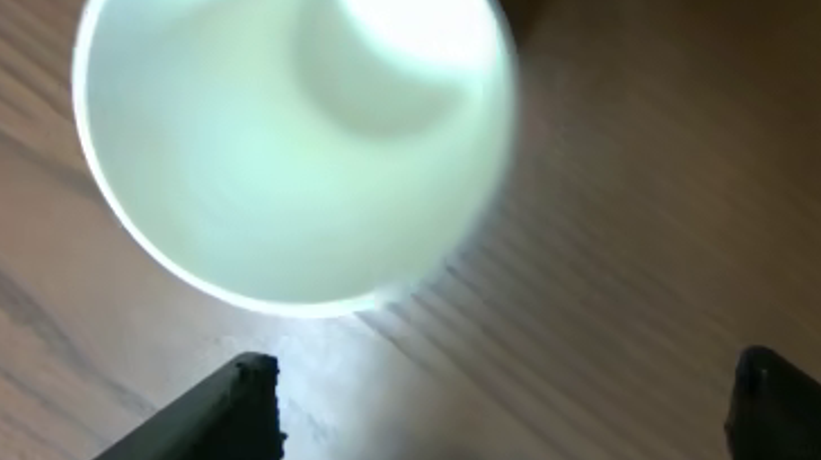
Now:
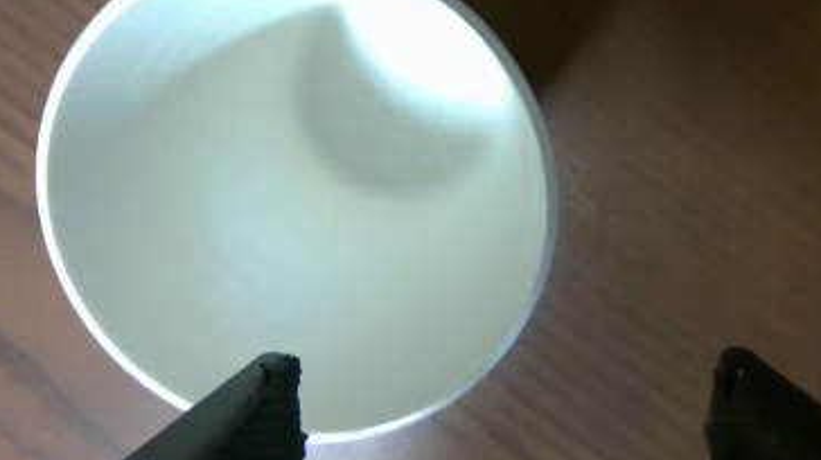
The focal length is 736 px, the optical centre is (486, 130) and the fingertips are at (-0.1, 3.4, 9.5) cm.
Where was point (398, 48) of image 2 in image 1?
[383, 9]
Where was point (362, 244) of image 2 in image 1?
[343, 183]
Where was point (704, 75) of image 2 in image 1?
[655, 30]
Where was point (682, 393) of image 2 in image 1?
[638, 329]
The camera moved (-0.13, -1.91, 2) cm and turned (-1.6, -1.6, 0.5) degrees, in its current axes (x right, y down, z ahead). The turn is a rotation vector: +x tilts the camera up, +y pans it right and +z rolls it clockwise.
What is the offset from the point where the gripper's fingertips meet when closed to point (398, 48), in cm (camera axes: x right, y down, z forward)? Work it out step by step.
In image 1: (383, 9)
Lens distortion: small
Without the rotation = (383, 9) rotated by (1.6, 1.6, -0.5) degrees = (402, -11)
Shift in y = -11 - 48 = -59 px
Pixels from centre = -11 - 130 = -141 px
Depth = (focal length * move down - pixels from centre * move ahead) / shift = (736 * (-1.91) - (-141) * 2) / (-59) = (-1405.76 - (-282)) / (-59) = -1123.76 / (-59) = 19.0 cm
Right of the camera = (x - centre x) * depth / focal length = (398 - 486) * 19.0 / 736 = -2.3 cm
Down from the camera = (y - centre y) * depth / focal length = (48 - 130) * 19.0 / 736 = -2.1 cm
Offset = (right, down, depth) - fingertips = (-2.3, -2.1, 19.0) - (-0.1, 3.4, 9.5) = (-2.2, -5.5, 9.5) cm
Between the fingers? no
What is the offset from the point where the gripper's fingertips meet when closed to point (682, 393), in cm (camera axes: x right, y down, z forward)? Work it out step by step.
In image 1: (638, 329)
Lens distortion: small
Without the rotation = (638, 329) rotated by (1.6, 1.6, -0.5) degrees = (660, 307)
Shift in y = 307 - 393 = -86 px
Pixels from centre = 307 - 130 = 177 px
Depth = (focal length * move down - pixels from centre * move ahead) / shift = (736 * (-1.91) - 177 * 2) / (-86) = (-1405.76 - 354) / (-86) = -1759.76 / (-86) = 20.5 cm
Right of the camera = (x - centre x) * depth / focal length = (682 - 486) * 20.5 / 736 = 5.5 cm
Down from the camera = (y - centre y) * depth / focal length = (393 - 130) * 20.5 / 736 = 7.3 cm
Offset = (right, down, depth) - fingertips = (5.5, 7.3, 20.5) - (-0.1, 3.4, 9.5) = (5.6, 3.9, 11.0) cm
Between the fingers? no
